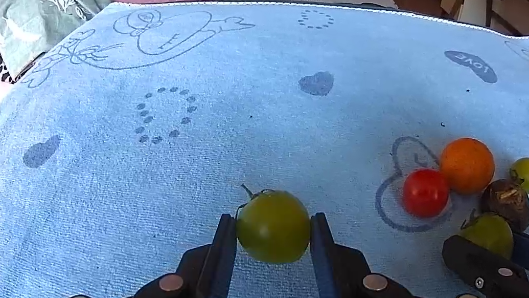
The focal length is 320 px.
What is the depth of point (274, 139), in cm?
21.6
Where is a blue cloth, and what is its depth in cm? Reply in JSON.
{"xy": [112, 158], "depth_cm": 19.4}
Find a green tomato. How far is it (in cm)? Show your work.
Position in the image: (274, 224)
Edge pixels: (236, 226), (309, 226)
Apparent span = 309 - 236 = 73 px
True span ~ 2.8 cm
Distance = focal length * true span / apparent span = 320 * 2.8 / 73 = 12.3 cm
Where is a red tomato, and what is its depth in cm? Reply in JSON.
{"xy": [424, 196], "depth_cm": 16.1}
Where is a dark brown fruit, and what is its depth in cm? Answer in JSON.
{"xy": [504, 198], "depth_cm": 15.4}
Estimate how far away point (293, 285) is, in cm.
14.1
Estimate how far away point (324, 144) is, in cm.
21.4
